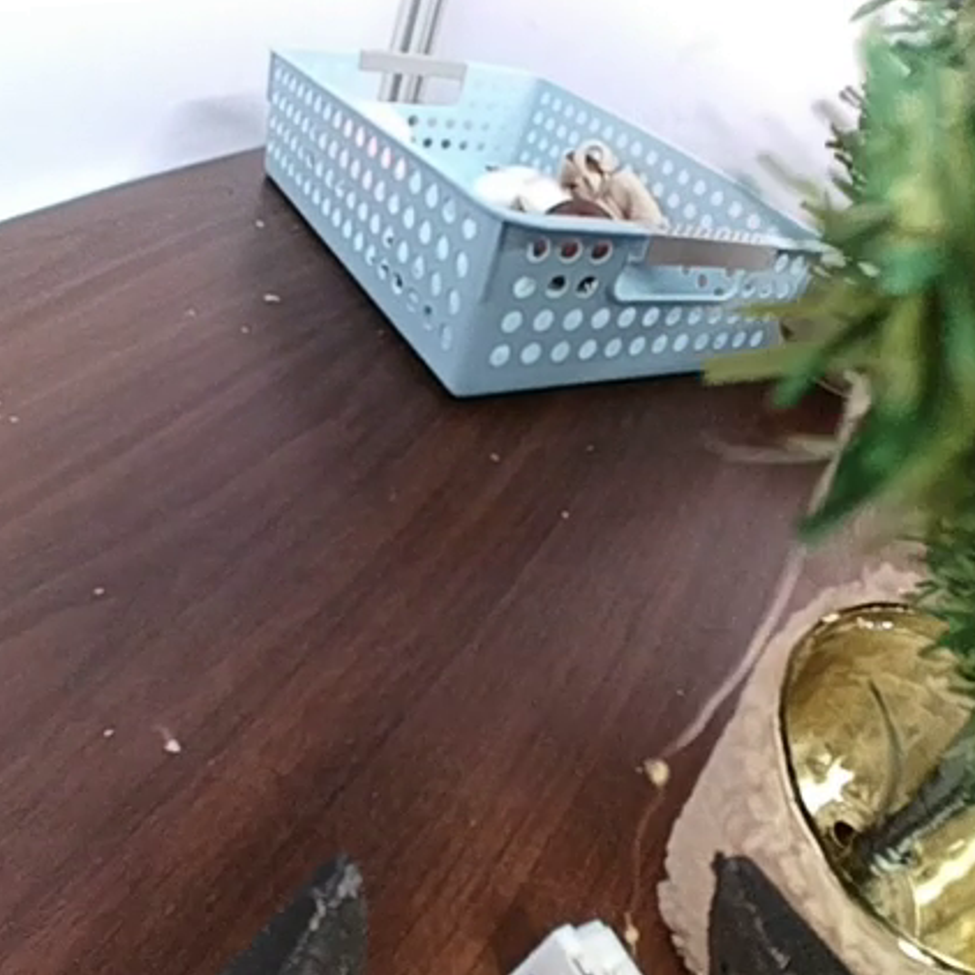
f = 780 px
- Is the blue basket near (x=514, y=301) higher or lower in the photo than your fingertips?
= higher
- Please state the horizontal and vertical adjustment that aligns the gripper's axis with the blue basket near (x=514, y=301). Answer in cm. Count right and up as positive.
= [-0.9, 3.6]
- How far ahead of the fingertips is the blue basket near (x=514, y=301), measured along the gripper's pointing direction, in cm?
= 22.0
